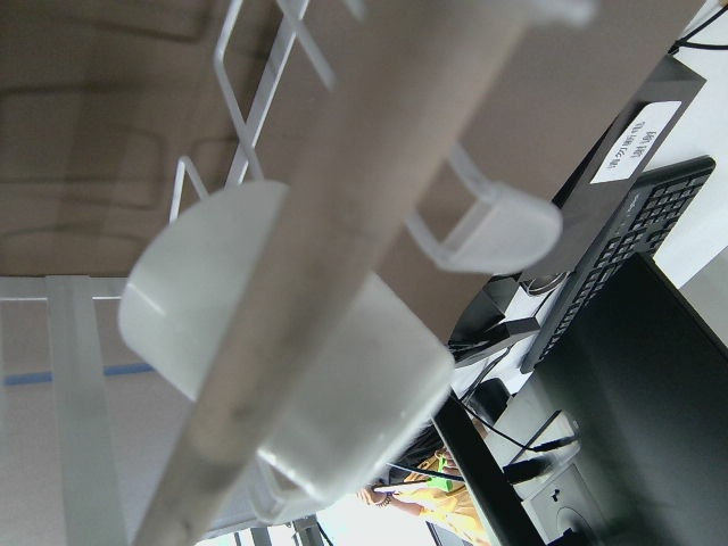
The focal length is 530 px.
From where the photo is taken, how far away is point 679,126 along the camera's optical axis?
0.579m

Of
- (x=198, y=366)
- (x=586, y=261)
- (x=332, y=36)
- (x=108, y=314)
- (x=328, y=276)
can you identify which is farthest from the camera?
(x=586, y=261)

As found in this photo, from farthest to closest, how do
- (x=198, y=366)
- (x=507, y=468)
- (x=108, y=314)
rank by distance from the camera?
1. (x=507, y=468)
2. (x=108, y=314)
3. (x=198, y=366)

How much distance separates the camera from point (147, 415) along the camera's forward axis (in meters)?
0.395

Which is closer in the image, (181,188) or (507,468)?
(181,188)

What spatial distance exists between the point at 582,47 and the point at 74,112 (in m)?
0.258

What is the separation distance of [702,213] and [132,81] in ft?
2.668

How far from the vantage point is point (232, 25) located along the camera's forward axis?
0.203m

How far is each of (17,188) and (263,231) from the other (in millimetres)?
167

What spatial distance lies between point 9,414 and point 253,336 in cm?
34.6

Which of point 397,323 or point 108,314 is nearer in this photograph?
point 397,323

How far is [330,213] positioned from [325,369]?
0.198 feet

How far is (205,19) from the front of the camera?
202 mm

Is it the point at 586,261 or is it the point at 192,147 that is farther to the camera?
the point at 586,261

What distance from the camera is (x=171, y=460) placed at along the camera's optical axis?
0.305ft

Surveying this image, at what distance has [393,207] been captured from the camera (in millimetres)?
62

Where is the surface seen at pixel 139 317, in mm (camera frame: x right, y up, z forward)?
(-48, -10, 111)

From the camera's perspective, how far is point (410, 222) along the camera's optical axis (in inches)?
4.11

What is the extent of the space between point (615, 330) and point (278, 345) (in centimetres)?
46.6

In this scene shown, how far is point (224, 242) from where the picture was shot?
11.1 cm

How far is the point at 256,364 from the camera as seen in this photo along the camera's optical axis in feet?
0.232

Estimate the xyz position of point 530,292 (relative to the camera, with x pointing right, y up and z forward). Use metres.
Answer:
(0.194, -0.025, 0.617)

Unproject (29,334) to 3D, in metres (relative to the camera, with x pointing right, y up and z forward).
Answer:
(-0.184, -0.035, 0.287)
